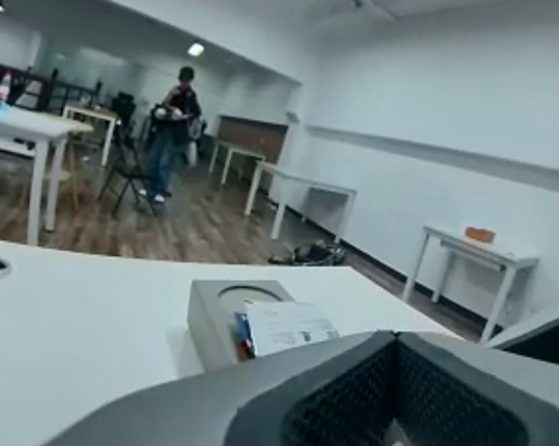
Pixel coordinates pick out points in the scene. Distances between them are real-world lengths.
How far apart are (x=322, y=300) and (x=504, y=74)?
2.672 m

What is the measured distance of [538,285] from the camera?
1.679 metres

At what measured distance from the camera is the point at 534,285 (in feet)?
5.602

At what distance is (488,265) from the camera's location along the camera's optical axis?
168.1cm

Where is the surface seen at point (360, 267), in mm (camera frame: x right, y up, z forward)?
(799, -466, 2987)

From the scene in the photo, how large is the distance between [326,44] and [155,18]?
253.1cm

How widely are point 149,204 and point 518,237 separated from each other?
351.7 centimetres

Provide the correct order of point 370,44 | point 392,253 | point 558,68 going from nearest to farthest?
1. point 558,68
2. point 392,253
3. point 370,44

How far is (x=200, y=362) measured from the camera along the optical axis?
0.340 meters

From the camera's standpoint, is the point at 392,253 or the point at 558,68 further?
the point at 392,253

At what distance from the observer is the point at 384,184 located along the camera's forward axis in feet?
10.273

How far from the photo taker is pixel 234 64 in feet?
18.440

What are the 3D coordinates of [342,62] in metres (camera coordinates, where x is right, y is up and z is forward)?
(0.788, 2.314, 3.893)

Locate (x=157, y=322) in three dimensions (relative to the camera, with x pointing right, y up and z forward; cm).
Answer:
(-15.8, -12.4, 39.1)

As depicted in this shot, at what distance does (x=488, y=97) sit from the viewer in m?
2.027

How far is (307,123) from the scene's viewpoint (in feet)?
14.715

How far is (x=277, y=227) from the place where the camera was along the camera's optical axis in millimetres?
3250

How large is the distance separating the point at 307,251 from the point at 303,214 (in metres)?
1.642

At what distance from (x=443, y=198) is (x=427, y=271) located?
0.724 m

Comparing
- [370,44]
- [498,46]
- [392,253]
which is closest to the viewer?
[498,46]

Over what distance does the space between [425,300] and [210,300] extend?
2588mm

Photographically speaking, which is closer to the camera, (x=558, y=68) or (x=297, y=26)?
(x=558, y=68)

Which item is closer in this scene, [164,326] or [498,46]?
[164,326]
